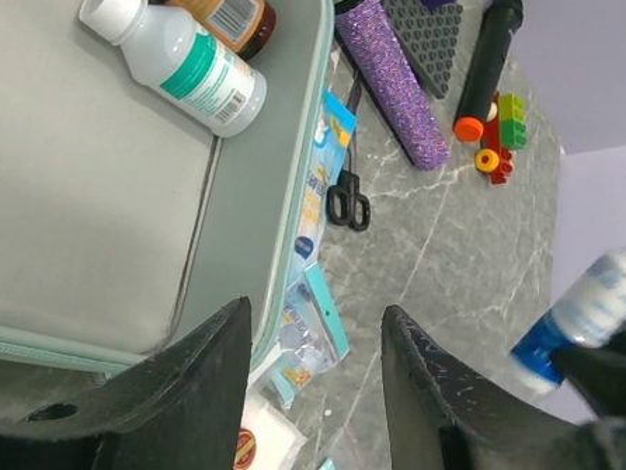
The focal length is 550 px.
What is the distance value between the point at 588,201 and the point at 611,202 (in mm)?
38

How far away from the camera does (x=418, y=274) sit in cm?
55.4

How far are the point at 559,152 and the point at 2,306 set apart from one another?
36.96 inches

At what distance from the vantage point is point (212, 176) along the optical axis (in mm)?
340

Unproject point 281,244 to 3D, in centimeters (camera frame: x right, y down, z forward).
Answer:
(-1.6, 0.5, 29.3)

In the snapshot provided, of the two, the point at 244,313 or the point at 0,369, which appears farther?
the point at 0,369

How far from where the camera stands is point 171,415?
0.261 ft

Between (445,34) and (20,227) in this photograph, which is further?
(445,34)

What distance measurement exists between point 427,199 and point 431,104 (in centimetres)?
10.8

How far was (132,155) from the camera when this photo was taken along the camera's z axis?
0.315 metres

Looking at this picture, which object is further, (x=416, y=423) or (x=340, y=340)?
(x=340, y=340)

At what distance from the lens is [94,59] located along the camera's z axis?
0.993 ft

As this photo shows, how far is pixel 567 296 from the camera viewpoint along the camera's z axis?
27.9 cm

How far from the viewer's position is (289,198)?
299mm

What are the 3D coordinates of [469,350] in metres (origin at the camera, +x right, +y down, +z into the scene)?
(0.184, 0.135, 0.635)

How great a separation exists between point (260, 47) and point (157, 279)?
153 millimetres

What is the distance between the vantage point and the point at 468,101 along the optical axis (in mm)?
642

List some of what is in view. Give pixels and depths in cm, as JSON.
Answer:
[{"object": "purple microphone", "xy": [382, 42], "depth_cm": 46.4}]
